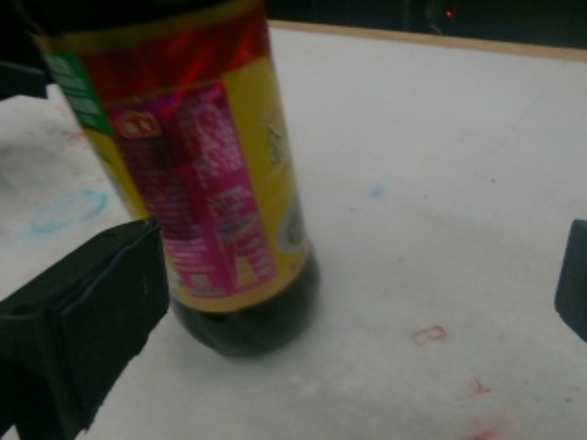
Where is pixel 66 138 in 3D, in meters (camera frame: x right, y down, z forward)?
(-0.206, -0.075, 0.381)

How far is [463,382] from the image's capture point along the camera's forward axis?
146 millimetres

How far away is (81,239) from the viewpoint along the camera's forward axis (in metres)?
0.256

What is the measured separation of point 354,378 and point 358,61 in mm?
369

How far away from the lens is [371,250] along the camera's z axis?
0.686 feet

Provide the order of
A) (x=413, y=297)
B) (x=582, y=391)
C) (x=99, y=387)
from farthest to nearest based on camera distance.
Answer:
1. (x=413, y=297)
2. (x=582, y=391)
3. (x=99, y=387)

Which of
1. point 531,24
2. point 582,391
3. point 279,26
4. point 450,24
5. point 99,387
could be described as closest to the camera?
point 99,387

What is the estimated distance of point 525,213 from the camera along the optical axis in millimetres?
211

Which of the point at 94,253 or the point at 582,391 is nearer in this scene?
the point at 94,253

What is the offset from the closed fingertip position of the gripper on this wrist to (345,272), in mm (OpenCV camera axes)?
(8, 20, 89)

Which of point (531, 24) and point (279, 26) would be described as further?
point (531, 24)

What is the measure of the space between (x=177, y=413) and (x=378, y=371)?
0.080 metres

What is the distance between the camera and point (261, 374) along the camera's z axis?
0.164 metres

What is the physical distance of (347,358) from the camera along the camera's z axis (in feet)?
0.534

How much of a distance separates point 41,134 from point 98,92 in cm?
35.6

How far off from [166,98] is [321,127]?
0.238 meters

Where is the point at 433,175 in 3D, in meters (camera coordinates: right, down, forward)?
(0.091, -0.029, 0.251)

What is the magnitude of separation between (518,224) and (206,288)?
0.166 m

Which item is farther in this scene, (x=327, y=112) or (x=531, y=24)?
(x=531, y=24)

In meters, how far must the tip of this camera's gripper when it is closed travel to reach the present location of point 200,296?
0.064

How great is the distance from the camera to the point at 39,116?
1.424 ft

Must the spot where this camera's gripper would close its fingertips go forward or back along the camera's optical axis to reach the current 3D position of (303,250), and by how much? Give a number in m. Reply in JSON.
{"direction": "forward", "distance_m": 0.046}

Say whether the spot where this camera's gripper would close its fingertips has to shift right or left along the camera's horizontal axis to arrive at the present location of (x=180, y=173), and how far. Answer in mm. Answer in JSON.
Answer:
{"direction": "left", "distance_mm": 49}

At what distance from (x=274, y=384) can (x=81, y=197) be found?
0.214m

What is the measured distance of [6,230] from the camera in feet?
0.914

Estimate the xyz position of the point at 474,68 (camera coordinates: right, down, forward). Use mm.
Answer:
(177, -148, 376)

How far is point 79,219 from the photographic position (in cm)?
27.5
